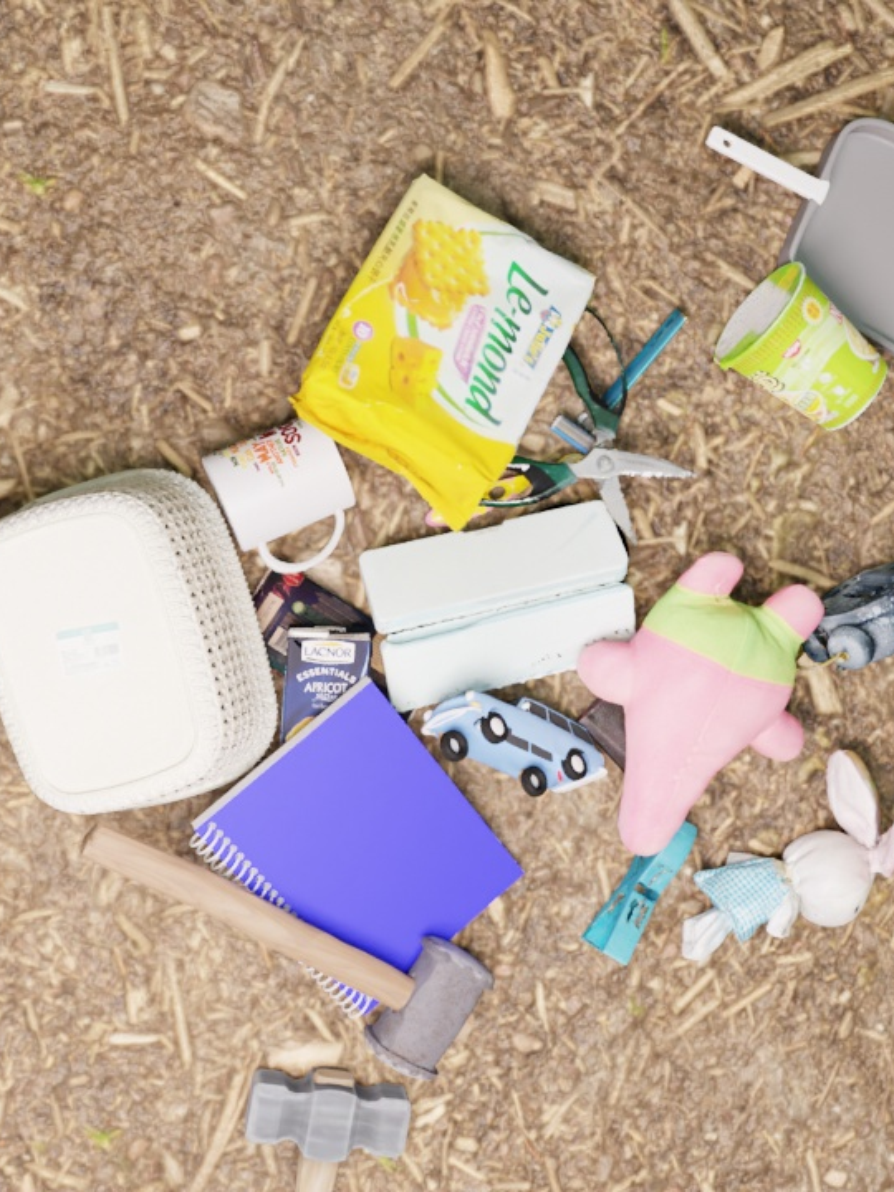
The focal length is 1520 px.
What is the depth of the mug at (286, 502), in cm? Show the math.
Endpoints: (261, 434), (315, 567)
Actual size ≈ 10.6 cm
Apparent size = √((315 - 261)² + (567 - 434)²) = 144 px
Distance = focal length · actual size / apparent size = 1520 · 10.6 / 144 = 111.9 cm
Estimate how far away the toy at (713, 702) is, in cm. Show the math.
Endpoints: (814, 591), (629, 852)
Actual size ≈ 24.1 cm
Apparent size = √((814 - 629)² + (852 - 591)²) = 320 px
Distance = focal length · actual size / apparent size = 1520 · 24.1 / 320 = 114.5 cm
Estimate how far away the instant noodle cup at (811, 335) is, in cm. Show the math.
Endpoints: (744, 299), (860, 414)
Actual size ≈ 12.7 cm
Apparent size = √((860 - 744)² + (414 - 299)²) = 163 px
Distance = focal length · actual size / apparent size = 1520 · 12.7 / 163 = 118.4 cm
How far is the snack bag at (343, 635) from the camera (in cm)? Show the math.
Endpoints: (272, 571), (302, 724)
Actual size ≈ 11.8 cm
Apparent size = √((302 - 272)² + (724 - 571)²) = 156 px
Distance = focal length · actual size / apparent size = 1520 · 11.8 / 156 = 115.0 cm
